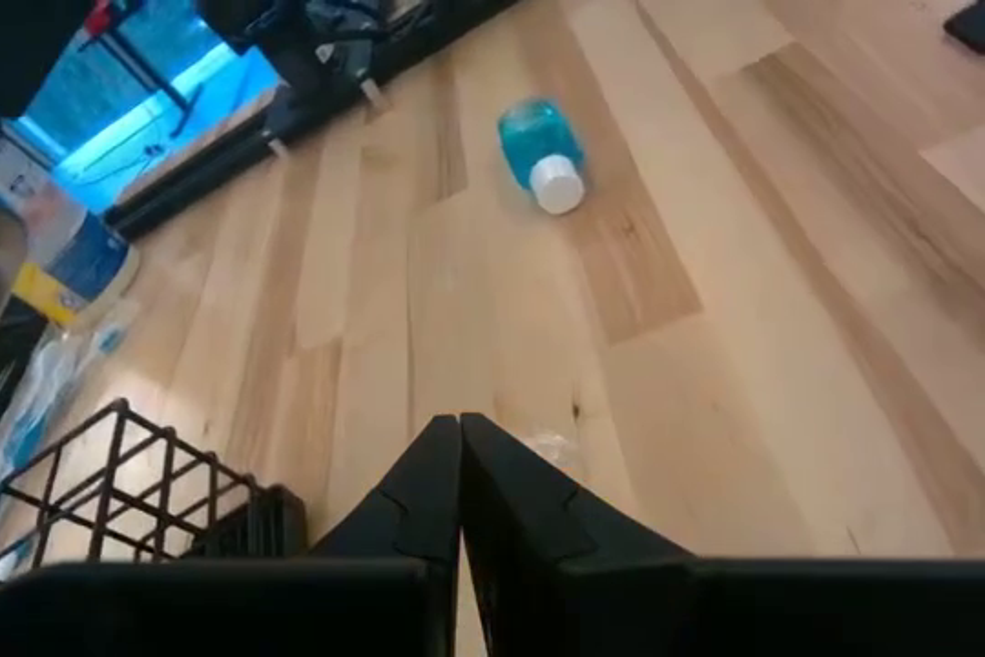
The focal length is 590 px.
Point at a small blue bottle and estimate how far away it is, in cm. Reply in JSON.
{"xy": [540, 146], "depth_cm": 31.1}
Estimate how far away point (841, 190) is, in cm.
22.4
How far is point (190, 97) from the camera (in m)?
4.366
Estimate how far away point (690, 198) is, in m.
0.262
